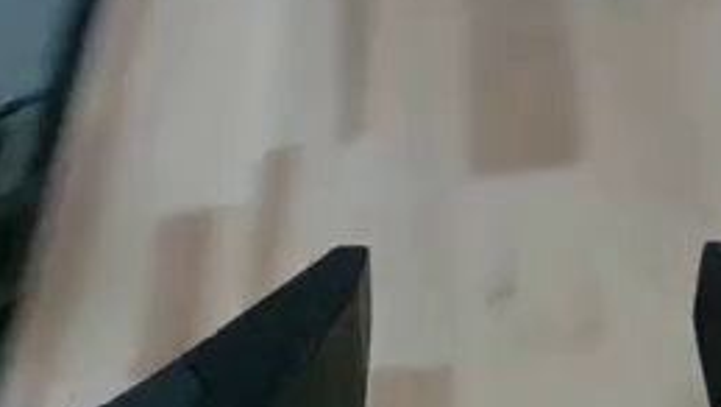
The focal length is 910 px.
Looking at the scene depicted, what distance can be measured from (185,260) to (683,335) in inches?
7.69

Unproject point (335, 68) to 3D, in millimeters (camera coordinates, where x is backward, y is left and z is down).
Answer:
(-407, 10, -61)

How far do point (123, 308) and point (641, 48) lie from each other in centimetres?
23.4

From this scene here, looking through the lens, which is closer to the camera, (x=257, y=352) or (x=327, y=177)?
(x=257, y=352)

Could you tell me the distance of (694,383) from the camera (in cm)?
29.4

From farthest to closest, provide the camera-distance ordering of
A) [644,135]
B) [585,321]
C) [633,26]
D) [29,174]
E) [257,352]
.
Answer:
1. [29,174]
2. [633,26]
3. [644,135]
4. [585,321]
5. [257,352]

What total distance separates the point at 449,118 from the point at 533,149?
0.039m

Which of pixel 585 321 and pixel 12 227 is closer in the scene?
pixel 585 321

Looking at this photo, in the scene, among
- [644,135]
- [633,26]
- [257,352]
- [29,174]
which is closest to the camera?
[257,352]

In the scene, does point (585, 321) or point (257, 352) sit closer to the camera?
point (257, 352)

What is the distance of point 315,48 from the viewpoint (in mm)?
416

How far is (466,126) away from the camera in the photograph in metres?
0.370

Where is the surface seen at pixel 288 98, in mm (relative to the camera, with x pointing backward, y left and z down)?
(-405, 31, -47)

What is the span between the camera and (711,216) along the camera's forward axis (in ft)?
1.049

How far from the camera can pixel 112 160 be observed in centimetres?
41.6

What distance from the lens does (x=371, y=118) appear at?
0.386 m

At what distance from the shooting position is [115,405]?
71 mm

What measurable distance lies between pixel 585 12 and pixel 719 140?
0.281ft

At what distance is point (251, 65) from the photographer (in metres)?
0.422

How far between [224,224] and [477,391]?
129mm

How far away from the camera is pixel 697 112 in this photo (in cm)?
34.2

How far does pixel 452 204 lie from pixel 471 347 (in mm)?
59

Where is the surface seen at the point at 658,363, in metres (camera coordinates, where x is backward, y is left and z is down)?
(-0.300, -0.100, 0.053)
